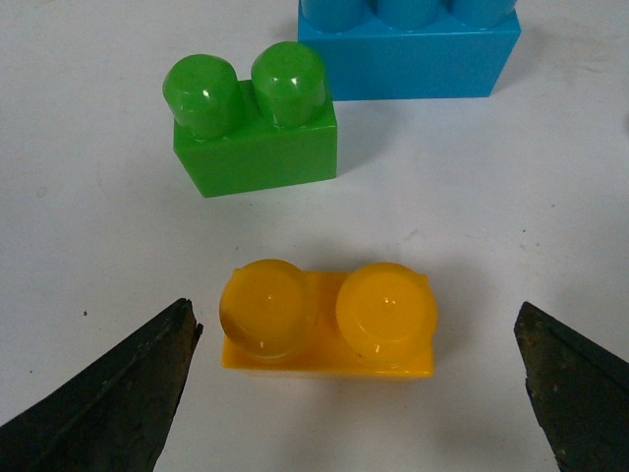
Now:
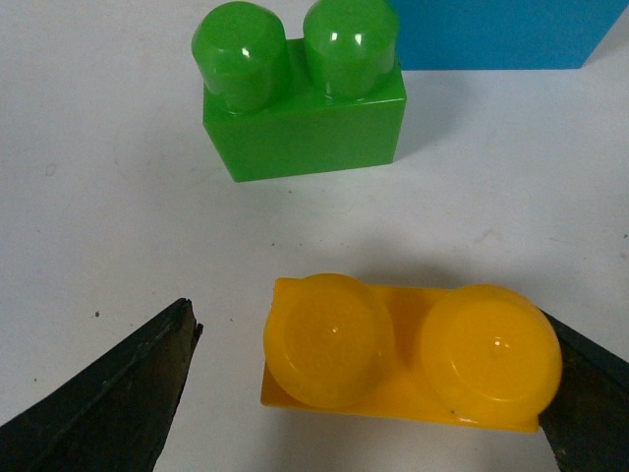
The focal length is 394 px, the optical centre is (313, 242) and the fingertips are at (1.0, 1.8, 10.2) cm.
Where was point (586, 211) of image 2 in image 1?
[493, 212]
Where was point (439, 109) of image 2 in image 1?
[375, 132]
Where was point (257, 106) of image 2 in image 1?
[218, 134]
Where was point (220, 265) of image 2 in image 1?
[192, 268]
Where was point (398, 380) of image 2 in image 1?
[326, 340]
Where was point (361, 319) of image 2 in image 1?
[290, 288]
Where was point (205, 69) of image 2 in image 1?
[174, 107]
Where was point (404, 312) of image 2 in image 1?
[331, 291]
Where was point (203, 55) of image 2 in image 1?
[172, 96]
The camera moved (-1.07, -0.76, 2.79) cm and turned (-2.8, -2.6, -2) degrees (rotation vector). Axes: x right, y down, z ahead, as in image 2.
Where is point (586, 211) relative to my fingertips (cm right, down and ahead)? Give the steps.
Same point in image 1: (493, 212)
Lens distortion: small
Corrected for the turn = (493, 212) rotated by (2.8, 2.6, 2) degrees = (517, 198)
Disparity in x = 517 - 586 = -69 px
Pixels from centre = 517 - 313 = 204 px
Depth = (focal length * move right - pixels from centre * move ahead) / disparity = (394 * (-1.07) - 204 * 2.79) / (-69) = (-421.58 - 569.16) / (-69) = -990.74 / (-69) = 14.4 cm
Right of the camera = (x - centre x) * depth / focal length = (586 - 313) * 14.4 / 394 = 10.0 cm
Down from the camera = (y - centre y) * depth / focal length = (211 - 242) * 14.4 / 394 = -1.1 cm
From the fingertips = (right, down, depth) - fingertips = (10.0, -1.1, 14.4) - (1.0, 1.8, 10.2) = (9.0, -2.9, 4.2) cm
Would closing now pinch that exact spot? no
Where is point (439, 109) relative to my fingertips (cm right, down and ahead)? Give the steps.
Same point in image 1: (375, 132)
Lens distortion: small
Corrected for the turn = (375, 132) rotated by (2.8, 2.6, 2) degrees = (399, 113)
Disparity in x = 399 - 439 = -40 px
Pixels from centre = 399 - 313 = 86 px
Depth = (focal length * move right - pixels from centre * move ahead) / disparity = (394 * (-1.07) - 86 * 2.79) / (-40) = (-421.58 - 239.94) / (-40) = -661.52 / (-40) = 16.5 cm
Right of the camera = (x - centre x) * depth / focal length = (439 - 313) * 16.5 / 394 = 5.3 cm
Down from the camera = (y - centre y) * depth / focal length = (109 - 242) * 16.5 / 394 = -5.6 cm
From the fingertips = (right, down, depth) - fingertips = (5.3, -5.6, 16.5) - (1.0, 1.8, 10.2) = (4.3, -7.4, 6.3) cm
Would closing now pinch that exact spot? no
